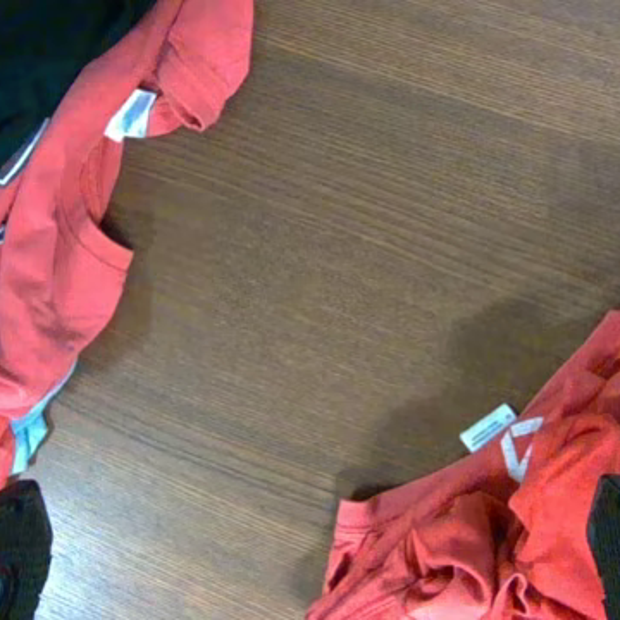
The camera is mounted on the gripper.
Q: In which lateral direction, left or right, does the small white label @ (488,427) sit relative to the gripper? Answer in JSON.
A: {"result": "right"}
Q: How far must I translate sideways so my jaws align with the orange-red cloth @ (462,548) in cm? Answer in JSON. Count right as positive.
A: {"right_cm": 6.7}
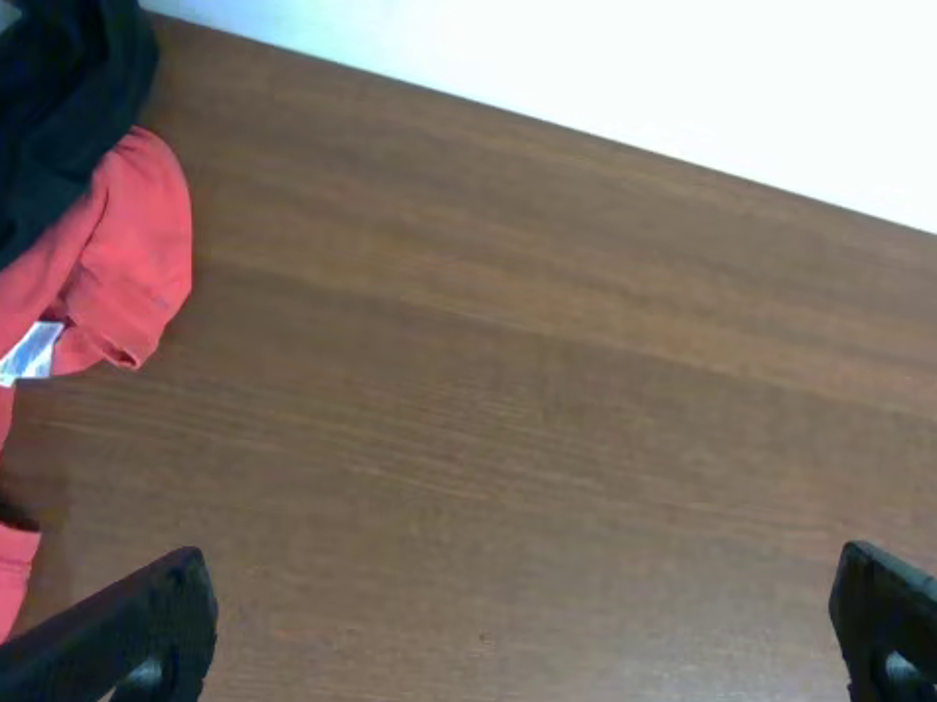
Q: In which lateral direction, left or right, does the orange-red cloth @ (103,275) sit relative to the gripper? Answer in JSON.
A: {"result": "left"}
Q: How far must I translate sideways so my jaws align with the small white label in cm? Answer in JSON. Positive means right.
A: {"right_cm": -24.9}
